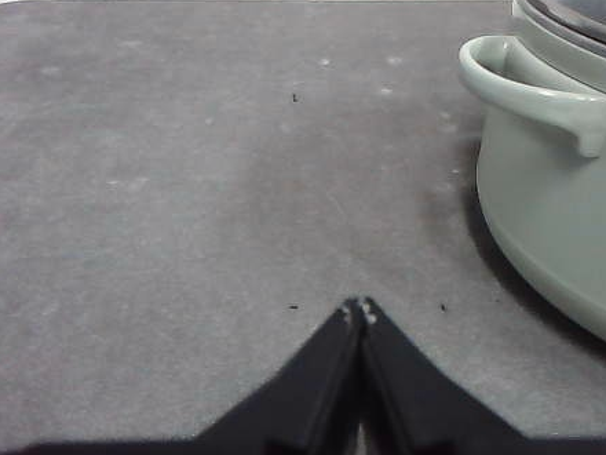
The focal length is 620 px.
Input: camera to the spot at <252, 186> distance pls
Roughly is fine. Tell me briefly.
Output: Maybe 40cm.
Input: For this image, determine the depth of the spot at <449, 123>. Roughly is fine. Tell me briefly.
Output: That's 46cm.
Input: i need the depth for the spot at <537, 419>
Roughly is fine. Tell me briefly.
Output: Somewhere near 25cm.
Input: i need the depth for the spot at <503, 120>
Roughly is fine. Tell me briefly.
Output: I'd estimate 28cm.
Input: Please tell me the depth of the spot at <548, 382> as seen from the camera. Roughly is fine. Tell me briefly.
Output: I'd say 26cm.
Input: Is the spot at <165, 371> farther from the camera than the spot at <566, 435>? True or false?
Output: True
